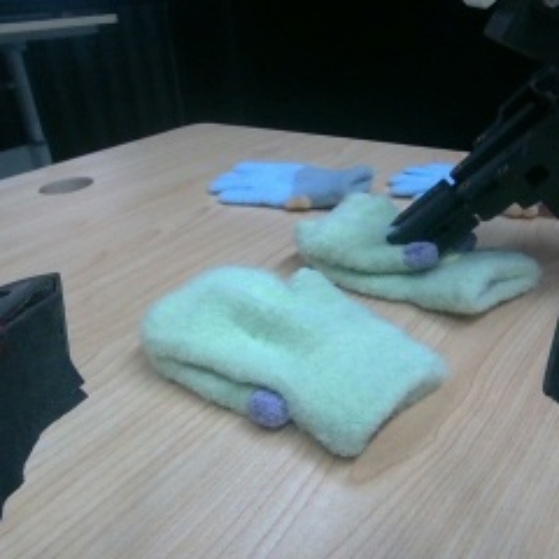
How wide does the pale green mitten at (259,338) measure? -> Around 10.7cm
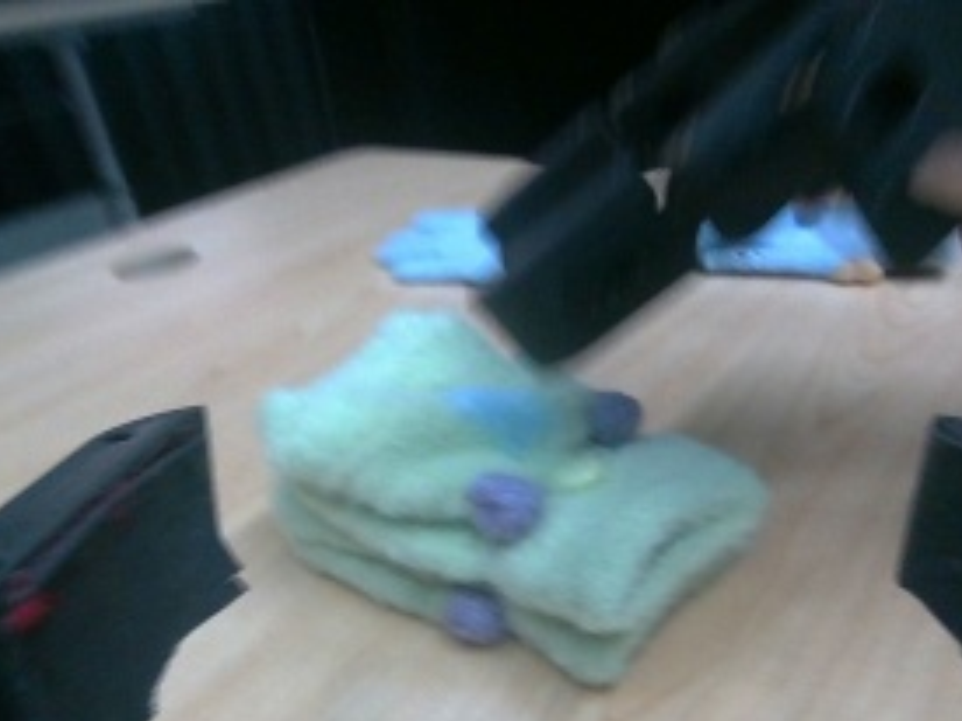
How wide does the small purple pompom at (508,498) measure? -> Around 1.6cm
